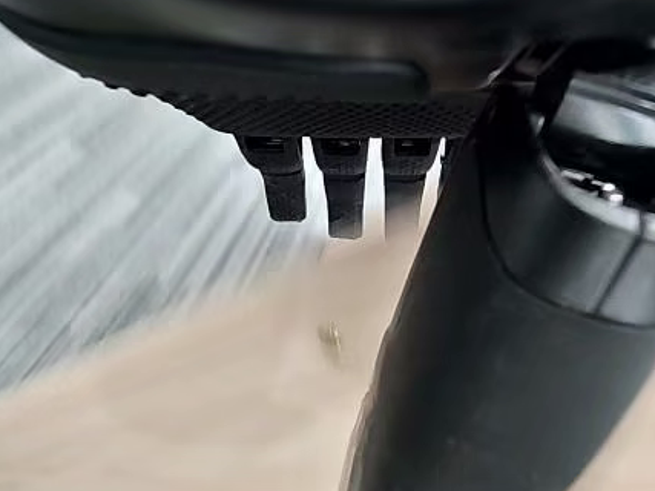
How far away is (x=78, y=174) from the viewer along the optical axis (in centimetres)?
79.1

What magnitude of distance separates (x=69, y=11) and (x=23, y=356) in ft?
2.336

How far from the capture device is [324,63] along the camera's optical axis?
0.196ft

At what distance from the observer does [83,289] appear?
73.6cm

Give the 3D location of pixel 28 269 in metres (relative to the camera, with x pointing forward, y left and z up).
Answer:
(0.691, 0.402, -0.030)

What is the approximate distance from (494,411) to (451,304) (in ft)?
0.049

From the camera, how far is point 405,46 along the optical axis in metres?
0.055

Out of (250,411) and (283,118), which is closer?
(283,118)

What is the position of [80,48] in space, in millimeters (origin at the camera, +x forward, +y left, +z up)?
(64, 32, 26)

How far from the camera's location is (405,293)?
0.234ft

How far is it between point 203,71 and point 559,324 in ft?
0.185

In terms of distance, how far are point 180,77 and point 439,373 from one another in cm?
5.5

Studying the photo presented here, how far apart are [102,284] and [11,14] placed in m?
0.763

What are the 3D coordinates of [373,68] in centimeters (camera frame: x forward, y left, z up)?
(5.9, -0.6, 2.3)

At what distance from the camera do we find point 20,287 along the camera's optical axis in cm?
67.7

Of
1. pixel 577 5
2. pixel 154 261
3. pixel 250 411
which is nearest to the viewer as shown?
pixel 577 5

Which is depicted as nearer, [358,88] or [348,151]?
[358,88]

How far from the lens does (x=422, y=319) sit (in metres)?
0.066

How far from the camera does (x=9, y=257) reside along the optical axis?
0.679 meters

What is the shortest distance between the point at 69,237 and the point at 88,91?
274 mm

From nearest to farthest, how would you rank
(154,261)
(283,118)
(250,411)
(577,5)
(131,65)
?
(577,5), (131,65), (283,118), (250,411), (154,261)

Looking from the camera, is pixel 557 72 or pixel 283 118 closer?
pixel 557 72

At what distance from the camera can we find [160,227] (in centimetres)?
86.1
